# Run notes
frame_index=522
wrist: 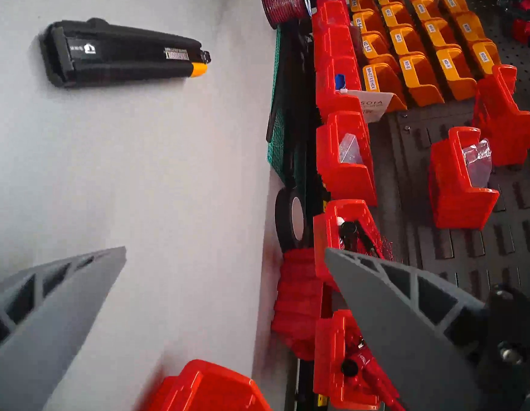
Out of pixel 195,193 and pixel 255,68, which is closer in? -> pixel 195,193
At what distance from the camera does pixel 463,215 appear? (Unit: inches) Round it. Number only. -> 17
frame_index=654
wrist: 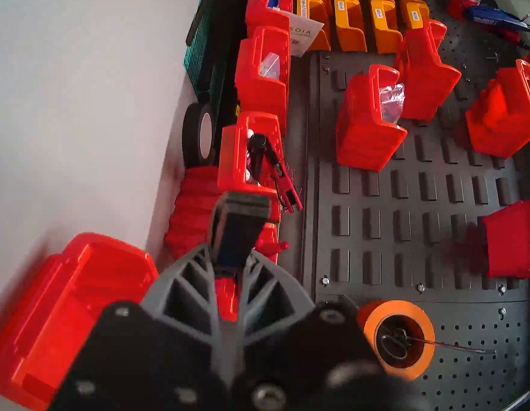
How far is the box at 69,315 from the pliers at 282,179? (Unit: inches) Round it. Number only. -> 10
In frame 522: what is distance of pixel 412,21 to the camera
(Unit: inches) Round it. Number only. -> 27
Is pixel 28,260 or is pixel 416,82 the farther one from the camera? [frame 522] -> pixel 416,82
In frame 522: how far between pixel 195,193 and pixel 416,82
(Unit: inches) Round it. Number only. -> 20
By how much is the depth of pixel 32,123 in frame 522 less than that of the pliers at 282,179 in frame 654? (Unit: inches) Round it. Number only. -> 9
